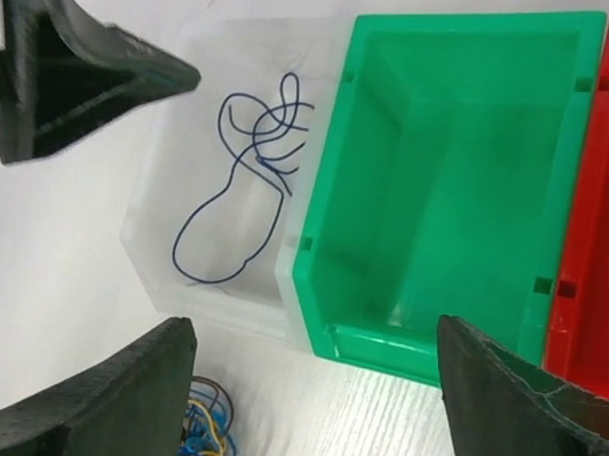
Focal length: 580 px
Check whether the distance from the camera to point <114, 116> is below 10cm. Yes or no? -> No
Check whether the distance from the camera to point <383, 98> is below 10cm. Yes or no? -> No
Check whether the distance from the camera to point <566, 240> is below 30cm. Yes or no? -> Yes
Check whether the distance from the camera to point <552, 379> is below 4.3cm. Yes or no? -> No
